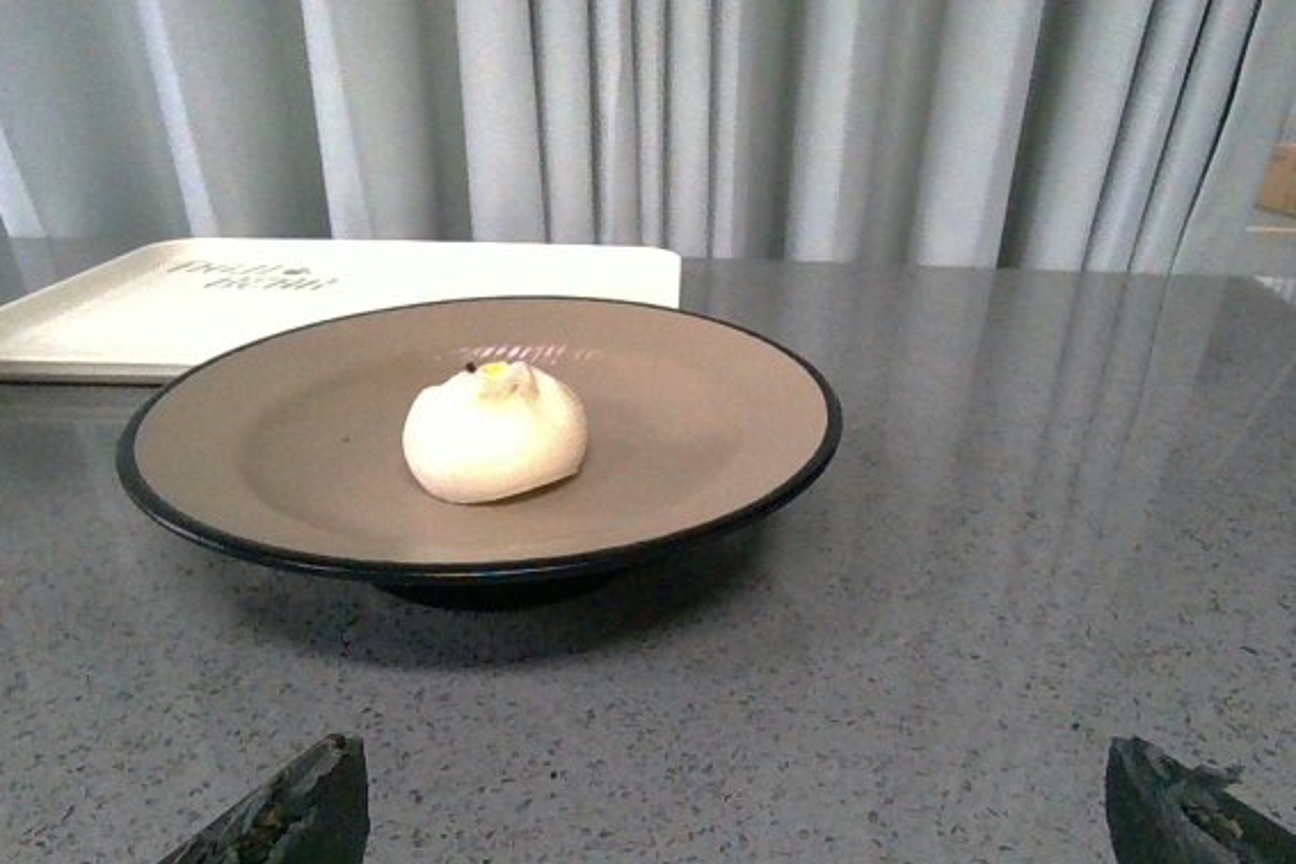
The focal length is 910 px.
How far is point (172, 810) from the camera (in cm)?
20.8
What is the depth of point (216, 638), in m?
0.27
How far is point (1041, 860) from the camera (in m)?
0.20
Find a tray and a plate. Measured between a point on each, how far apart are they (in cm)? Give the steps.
Tray: at (168, 307), depth: about 55.7 cm
Plate: at (268, 456), depth: about 30.4 cm
Difference in the image plane: about 20.7 cm
Depth difference = 55.7 - 30.4 = 25.3 cm
Distance = sqrt(difference in the image plane^2 + depth difference^2) = sqrt(20.7^2 + 25.3^2) = 32.7 cm
